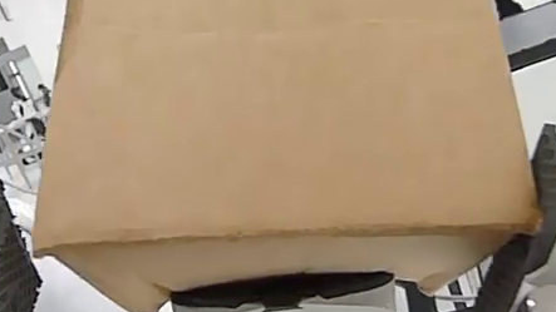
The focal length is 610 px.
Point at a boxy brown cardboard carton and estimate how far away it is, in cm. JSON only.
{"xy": [286, 83], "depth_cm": 9.9}
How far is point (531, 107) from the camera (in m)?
0.91
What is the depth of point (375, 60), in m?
0.10
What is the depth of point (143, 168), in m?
0.09
